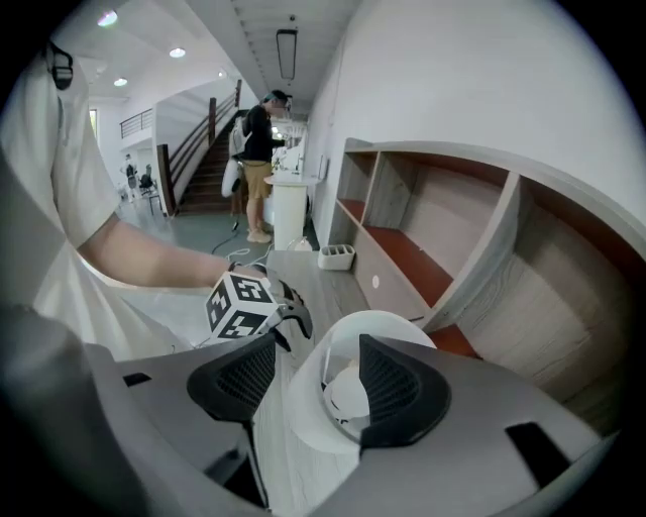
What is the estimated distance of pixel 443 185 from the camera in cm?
28.7

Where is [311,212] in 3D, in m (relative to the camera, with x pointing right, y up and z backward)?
(-0.174, 0.758, -2.373)

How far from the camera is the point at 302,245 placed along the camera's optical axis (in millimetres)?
1093

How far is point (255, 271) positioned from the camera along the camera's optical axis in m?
0.273

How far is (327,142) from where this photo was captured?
1.383 metres

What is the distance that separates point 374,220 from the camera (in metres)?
0.439

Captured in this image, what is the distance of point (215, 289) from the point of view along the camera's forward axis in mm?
189

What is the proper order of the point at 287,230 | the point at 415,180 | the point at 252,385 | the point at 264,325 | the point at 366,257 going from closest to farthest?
the point at 252,385 → the point at 264,325 → the point at 415,180 → the point at 366,257 → the point at 287,230

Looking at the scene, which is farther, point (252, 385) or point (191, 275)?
point (191, 275)

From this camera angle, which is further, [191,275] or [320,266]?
[320,266]

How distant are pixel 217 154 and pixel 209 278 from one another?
4.278 m

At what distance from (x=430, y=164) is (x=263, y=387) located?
1.543 feet

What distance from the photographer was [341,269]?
2.658 ft

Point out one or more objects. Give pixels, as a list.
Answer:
- lampshade [304,409]

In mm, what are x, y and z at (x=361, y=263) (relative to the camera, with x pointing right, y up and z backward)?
(191, -15, -721)

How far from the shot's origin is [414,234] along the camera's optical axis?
0.399 metres

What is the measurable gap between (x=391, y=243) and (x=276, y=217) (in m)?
1.215

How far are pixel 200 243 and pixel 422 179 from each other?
2159mm
